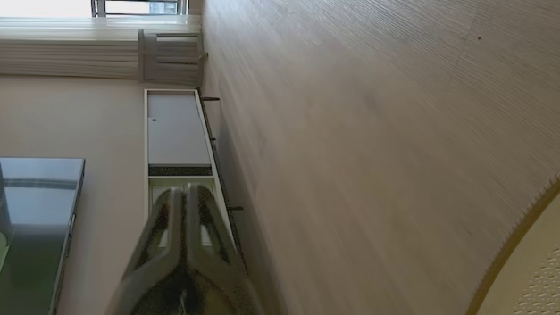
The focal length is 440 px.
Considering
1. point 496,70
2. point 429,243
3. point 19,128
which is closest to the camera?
point 496,70

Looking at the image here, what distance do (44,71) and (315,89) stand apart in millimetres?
2947

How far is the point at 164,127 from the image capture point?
2.374 metres

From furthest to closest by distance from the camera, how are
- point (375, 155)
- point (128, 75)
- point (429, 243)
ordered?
point (128, 75) > point (375, 155) > point (429, 243)

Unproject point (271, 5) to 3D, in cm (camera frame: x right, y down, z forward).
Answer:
(-3.5, -61.2, 177.5)

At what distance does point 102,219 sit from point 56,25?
2123 millimetres

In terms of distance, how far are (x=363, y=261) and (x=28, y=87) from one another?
320.7 cm

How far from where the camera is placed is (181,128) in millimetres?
2380

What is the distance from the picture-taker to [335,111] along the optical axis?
1.239m

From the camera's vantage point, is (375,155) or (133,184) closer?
(375,155)

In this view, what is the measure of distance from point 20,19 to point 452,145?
380.6 cm

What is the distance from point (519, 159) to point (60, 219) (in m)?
1.946

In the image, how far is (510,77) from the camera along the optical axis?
681 mm

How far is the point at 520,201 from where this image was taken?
0.679m

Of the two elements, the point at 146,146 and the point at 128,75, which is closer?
the point at 146,146

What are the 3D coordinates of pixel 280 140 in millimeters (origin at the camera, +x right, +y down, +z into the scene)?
(0, -65, 1710)

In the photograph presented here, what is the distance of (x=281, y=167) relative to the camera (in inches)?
67.95

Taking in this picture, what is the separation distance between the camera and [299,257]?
5.145 ft

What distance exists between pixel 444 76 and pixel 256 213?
141.5 centimetres

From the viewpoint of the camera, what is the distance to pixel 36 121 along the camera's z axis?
284.5cm

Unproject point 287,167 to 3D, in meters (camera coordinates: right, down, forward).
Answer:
(0.021, 0.035, 1.661)

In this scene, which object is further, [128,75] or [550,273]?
[128,75]

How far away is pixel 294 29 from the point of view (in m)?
1.514
